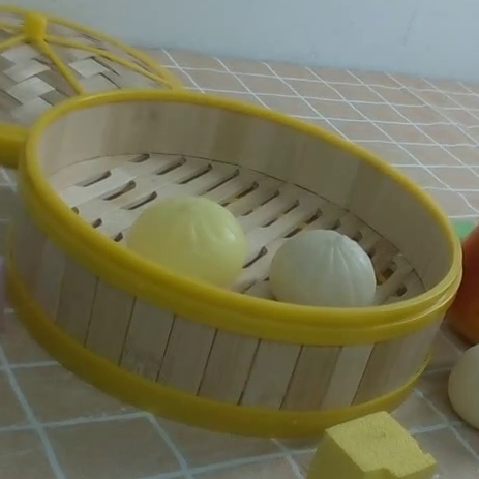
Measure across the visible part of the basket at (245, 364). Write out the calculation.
True size ≈ 19.3 cm
Edge pixels: (22, 200), (435, 334)
Size in the image = √((435 - 22)² + (334 - 200)²) = 434 px
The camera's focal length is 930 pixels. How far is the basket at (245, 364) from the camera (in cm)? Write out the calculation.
Depth = focal length · true size / size in the image = 930 · 19.3 / 434 = 41.4 cm
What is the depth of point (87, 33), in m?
0.67
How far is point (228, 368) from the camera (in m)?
0.39
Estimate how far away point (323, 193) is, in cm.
56.4
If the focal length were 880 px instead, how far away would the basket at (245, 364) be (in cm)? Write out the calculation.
Depth = focal length · true size / size in the image = 880 · 19.3 / 434 = 39.1 cm
